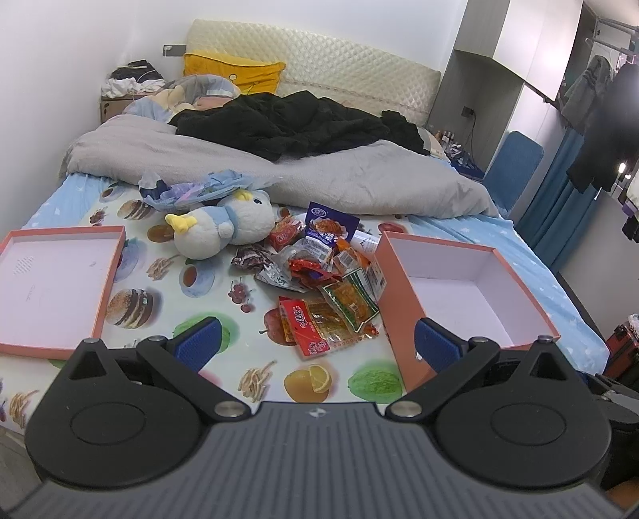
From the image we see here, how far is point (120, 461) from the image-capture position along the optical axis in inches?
1.40

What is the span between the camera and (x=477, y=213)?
106.3cm

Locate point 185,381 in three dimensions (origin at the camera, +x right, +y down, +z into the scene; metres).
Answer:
(-0.035, 0.034, 0.067)

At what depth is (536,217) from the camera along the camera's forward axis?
2.211 m

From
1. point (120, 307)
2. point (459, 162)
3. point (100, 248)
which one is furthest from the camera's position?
point (459, 162)

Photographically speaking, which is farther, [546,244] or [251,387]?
[546,244]

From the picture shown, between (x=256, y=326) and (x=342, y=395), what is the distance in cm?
18.5

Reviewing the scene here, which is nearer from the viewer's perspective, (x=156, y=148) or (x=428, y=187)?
(x=156, y=148)

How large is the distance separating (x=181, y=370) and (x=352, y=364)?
44.0cm

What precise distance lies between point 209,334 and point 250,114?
0.890m

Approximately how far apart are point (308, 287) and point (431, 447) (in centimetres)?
52.5

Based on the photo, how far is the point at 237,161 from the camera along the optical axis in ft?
2.614

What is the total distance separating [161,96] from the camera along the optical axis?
118.5cm

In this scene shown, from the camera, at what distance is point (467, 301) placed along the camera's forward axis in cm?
67.4

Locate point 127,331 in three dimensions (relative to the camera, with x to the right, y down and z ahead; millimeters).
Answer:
(-307, 131, 399)

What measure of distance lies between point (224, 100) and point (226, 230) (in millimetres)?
1004

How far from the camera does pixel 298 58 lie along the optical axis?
67.18 inches

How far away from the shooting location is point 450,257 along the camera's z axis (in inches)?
26.71

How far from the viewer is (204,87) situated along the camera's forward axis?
1298 millimetres

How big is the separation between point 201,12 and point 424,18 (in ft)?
5.258

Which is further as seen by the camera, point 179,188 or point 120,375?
point 179,188

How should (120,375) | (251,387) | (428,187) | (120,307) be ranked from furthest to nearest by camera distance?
(428,187), (120,307), (251,387), (120,375)

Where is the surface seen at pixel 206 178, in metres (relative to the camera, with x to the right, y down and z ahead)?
(-0.245, -0.158, 0.610)
